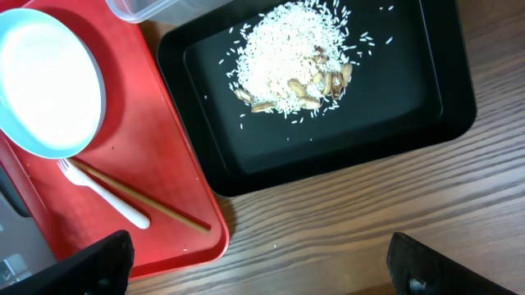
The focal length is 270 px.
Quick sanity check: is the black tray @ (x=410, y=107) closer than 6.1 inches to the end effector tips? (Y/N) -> N
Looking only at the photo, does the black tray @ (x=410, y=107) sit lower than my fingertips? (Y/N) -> N
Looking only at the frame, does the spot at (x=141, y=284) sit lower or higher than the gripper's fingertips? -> lower
